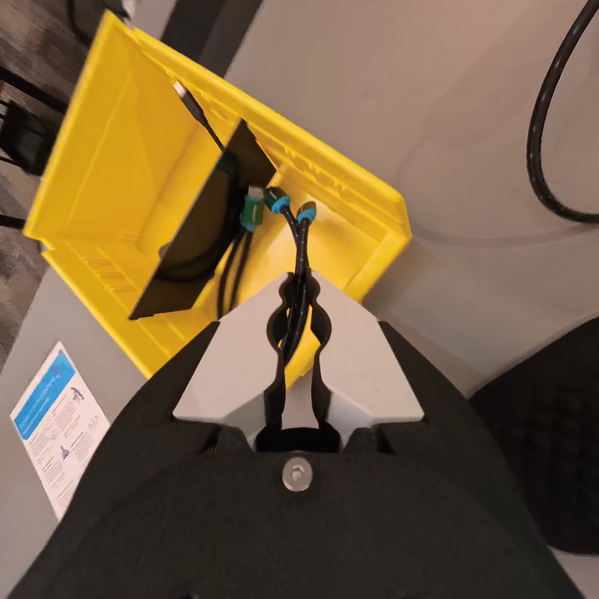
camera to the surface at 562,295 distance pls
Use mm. 193 millimeters.
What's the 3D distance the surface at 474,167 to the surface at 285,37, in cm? 23.3 centimeters.
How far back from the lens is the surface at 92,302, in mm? 223 millimeters.
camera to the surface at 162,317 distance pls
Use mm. 259 millimeters.
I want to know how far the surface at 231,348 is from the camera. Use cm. 8.3 centimeters.
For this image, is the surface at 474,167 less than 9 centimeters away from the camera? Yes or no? No.
